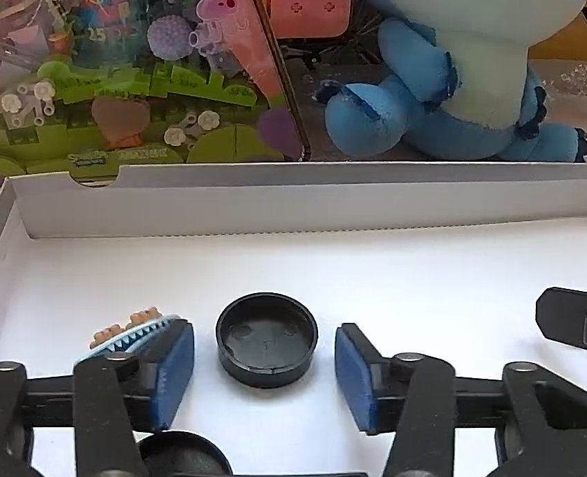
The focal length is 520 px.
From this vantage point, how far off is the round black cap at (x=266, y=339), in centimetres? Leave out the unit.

17.6

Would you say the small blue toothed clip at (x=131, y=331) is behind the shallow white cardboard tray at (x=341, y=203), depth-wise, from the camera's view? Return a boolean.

False

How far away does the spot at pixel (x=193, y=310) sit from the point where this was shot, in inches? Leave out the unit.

7.4

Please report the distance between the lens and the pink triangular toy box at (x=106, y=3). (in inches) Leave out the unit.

7.7

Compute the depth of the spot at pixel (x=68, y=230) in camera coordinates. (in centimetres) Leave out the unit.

20.2

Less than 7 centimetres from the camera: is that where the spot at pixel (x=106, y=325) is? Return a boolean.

False

